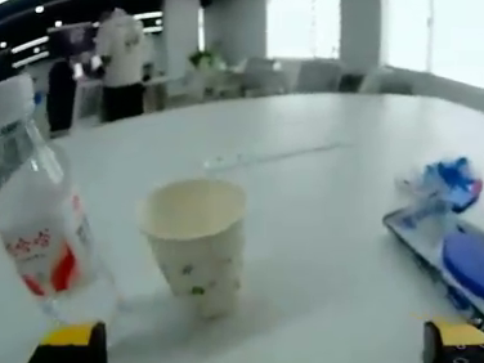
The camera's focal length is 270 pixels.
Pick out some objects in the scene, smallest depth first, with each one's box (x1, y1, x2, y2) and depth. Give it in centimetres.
1. paper cup: [138, 179, 246, 318]; 18.1 cm
2. blue plastic wrapper: [400, 157, 483, 212]; 33.9 cm
3. gray chair: [358, 67, 413, 95]; 134.0 cm
4. gray chair: [295, 59, 342, 94]; 223.9 cm
5. gray chair: [239, 58, 287, 97]; 269.8 cm
6. green potted plant: [188, 49, 218, 70]; 290.9 cm

